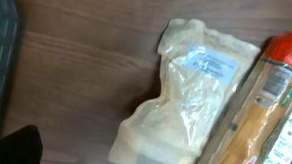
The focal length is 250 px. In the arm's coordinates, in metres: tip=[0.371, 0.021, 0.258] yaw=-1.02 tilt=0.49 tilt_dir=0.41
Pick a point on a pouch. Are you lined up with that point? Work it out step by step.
Pouch: pixel (191, 94)
Going straight down, the gripper lands at: (151, 81)
Gap right in the picture ≈ 0.054 m
Gap up in the picture ≈ -0.015 m
Picture right, in the arm's axes = (cos(yaw), sin(yaw)) = (cos(-1.02), sin(-1.02)) = (0.523, -0.852)
Picture up, in the arm's axes = (-sin(yaw), cos(yaw)) = (0.852, 0.523)
Move = gap right × picture right + gap up × picture up = 0.054 × (0.523, -0.852) + (-0.015) × (0.852, 0.523) = (0.015, -0.054) m
Target = tip + move = (0.371, 0.021) + (0.015, -0.054) = (0.386, -0.033) m
Distance to move = √(0.015² + (-0.054)²) = 0.056 m
Lined up (within 0.02 m)? 0.056 ≥ 0.02, so no
